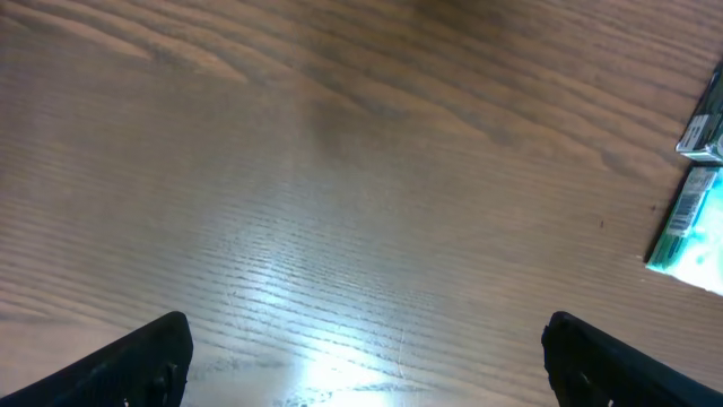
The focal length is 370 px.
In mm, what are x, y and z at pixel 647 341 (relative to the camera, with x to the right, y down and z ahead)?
(209, 101, 267)

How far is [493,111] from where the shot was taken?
9.53 inches

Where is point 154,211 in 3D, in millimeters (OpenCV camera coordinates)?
(-140, 5, 243)

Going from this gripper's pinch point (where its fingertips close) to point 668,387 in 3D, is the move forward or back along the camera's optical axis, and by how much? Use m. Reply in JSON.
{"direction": "back", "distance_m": 0.037}

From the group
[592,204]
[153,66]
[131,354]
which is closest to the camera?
[131,354]

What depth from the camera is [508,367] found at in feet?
0.874

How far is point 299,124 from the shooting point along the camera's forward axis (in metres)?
0.239

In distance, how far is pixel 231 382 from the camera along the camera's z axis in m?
0.260

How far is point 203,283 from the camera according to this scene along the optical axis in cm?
25.0

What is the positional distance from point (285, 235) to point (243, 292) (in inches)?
1.95

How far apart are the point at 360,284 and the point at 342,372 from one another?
0.220 ft

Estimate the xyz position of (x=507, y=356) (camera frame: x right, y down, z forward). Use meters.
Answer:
(0.104, 0.111, 0.265)

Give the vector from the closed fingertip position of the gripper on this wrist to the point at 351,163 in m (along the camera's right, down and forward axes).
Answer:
(-0.008, -0.061, 0.148)

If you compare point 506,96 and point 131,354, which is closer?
point 131,354

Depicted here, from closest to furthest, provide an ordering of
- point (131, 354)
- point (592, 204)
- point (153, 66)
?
point (131, 354), point (153, 66), point (592, 204)

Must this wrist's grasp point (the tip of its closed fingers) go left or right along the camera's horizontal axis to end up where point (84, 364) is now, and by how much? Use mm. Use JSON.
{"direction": "left", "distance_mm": 50}

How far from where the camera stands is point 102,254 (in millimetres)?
245

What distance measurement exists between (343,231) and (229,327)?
105mm

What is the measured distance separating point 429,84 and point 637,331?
235mm

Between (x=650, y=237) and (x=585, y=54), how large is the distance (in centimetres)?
13.6

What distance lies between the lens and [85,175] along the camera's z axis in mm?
238

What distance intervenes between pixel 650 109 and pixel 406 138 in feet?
0.548

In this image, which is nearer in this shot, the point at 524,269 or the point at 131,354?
the point at 131,354

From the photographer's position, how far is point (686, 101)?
245 millimetres

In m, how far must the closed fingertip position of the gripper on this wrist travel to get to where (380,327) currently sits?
0.172

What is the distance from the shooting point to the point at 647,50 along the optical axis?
0.788 ft
